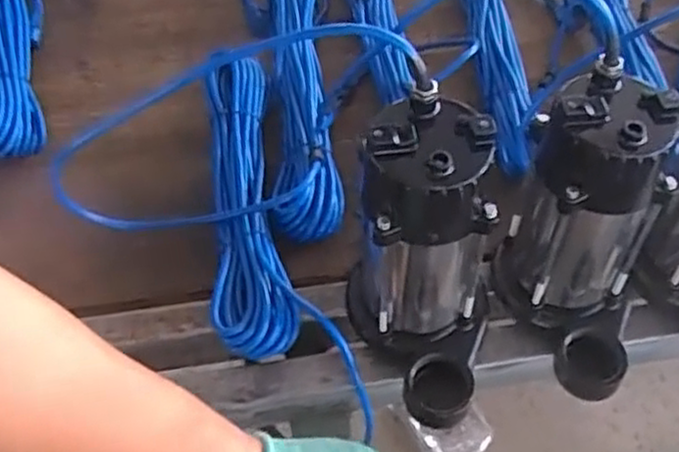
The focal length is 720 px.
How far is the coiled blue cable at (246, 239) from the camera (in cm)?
71.2
